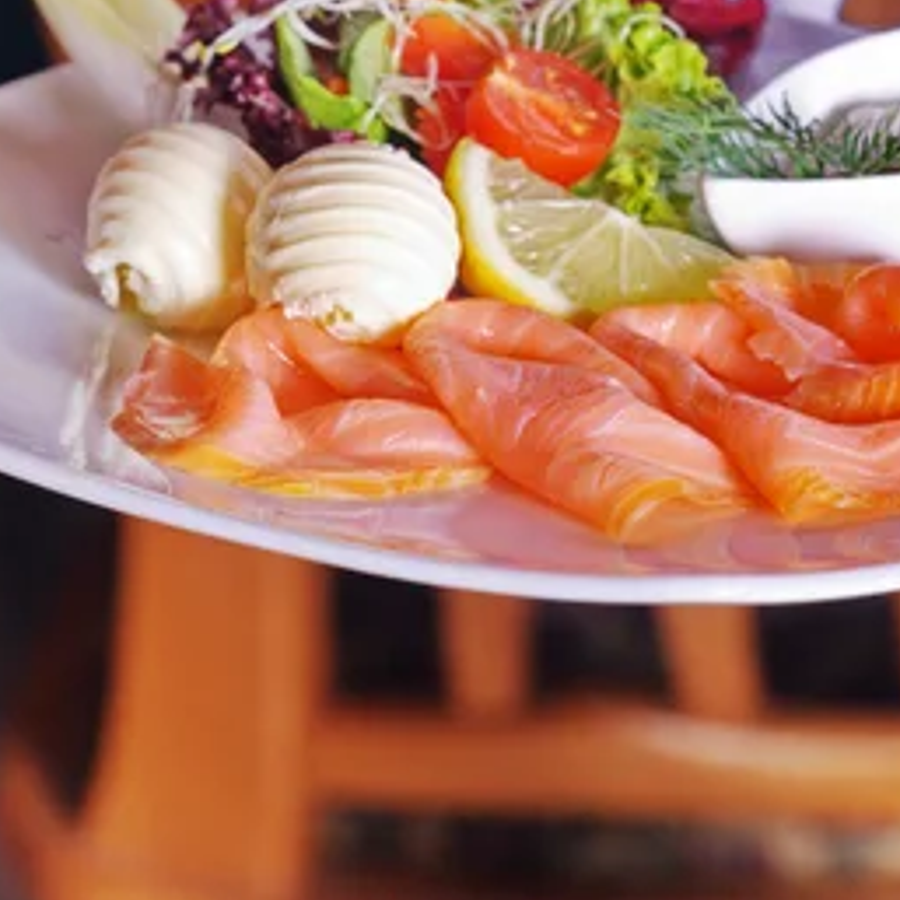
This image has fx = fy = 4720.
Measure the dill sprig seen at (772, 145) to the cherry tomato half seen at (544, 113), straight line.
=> around 52 mm
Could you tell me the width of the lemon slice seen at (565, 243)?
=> around 26 mm
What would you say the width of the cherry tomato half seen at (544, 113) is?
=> around 25 mm
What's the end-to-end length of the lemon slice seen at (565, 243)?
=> around 58 mm
